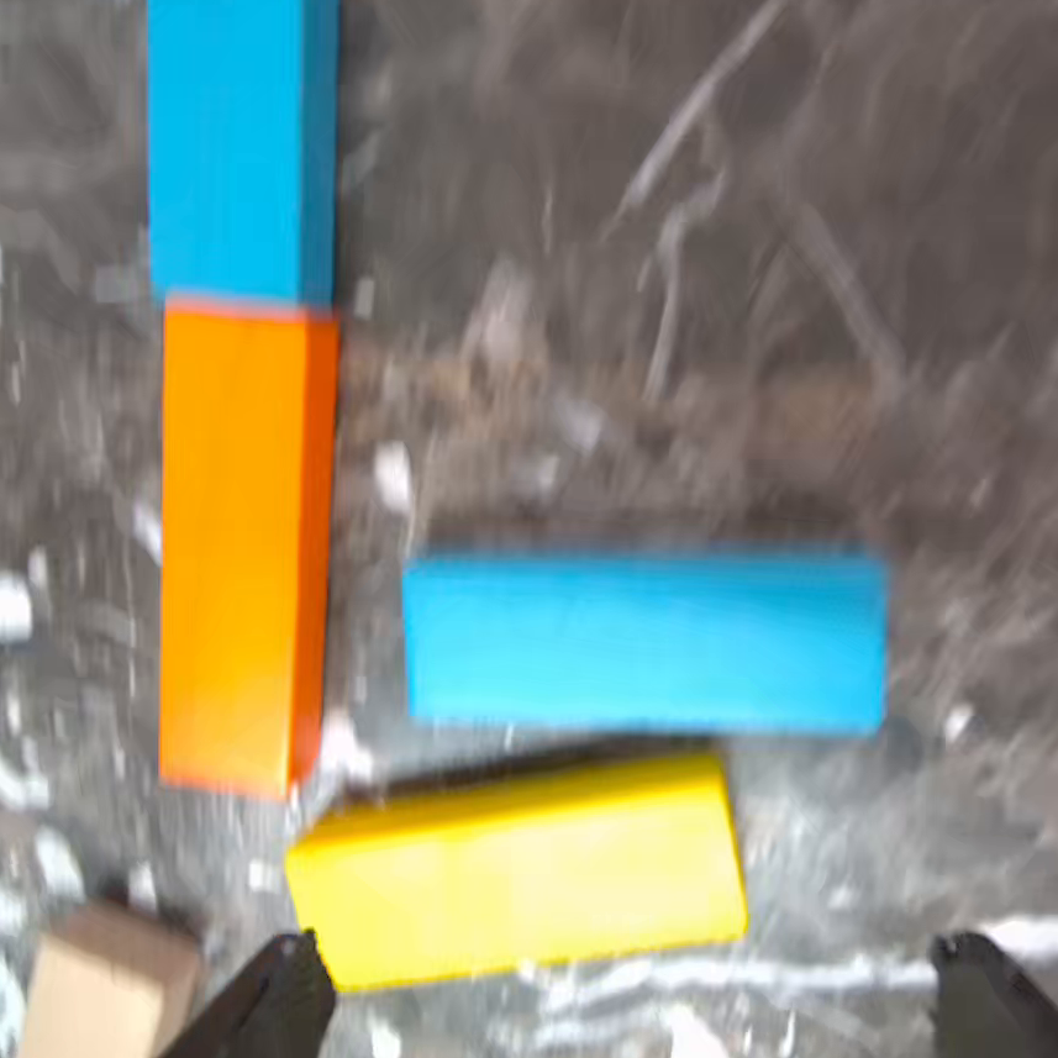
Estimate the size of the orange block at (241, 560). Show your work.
Real span ~ 8.9 cm
Edge pixels: (231, 791), (252, 312)
Span in the image = sqrt((252 - 231)**2 + (791 - 312)**2) = 479 px
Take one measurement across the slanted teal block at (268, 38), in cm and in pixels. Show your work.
Real span ~ 3.3 cm
Edge pixels: (149, 38), (337, 38)
Span in the image = 337 - 149 = 188 px
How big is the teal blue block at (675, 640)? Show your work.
Real span ~ 8.9 cm
Edge pixels: (405, 636), (886, 644)
Span in the image = sqrt((886 - 405)**2 + (644 - 636)**2) = 481 px
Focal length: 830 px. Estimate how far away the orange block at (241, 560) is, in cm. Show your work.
Depth = focal length * real span / span in the image = 830 * 8.9 / 479 = 15.4 cm
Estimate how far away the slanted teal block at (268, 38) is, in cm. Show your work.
Depth = focal length * real span / span in the image = 830 * 3.3 / 188 = 14.6 cm
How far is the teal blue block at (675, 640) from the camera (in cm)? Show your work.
Depth = focal length * real span / span in the image = 830 * 8.9 / 481 = 15.4 cm
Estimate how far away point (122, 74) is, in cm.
16.5
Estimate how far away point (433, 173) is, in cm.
16.1
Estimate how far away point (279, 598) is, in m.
0.161
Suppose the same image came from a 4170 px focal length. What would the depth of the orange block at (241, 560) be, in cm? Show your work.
Depth = focal length * real span / span in the image = 4170 * 8.9 / 479 = 77.5 cm
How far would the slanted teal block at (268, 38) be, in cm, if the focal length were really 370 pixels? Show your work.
Depth = focal length * real span / span in the image = 370 * 3.3 / 188 = 6.5 cm
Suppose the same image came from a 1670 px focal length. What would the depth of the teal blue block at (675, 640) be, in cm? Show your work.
Depth = focal length * real span / span in the image = 1670 * 8.9 / 481 = 30.9 cm
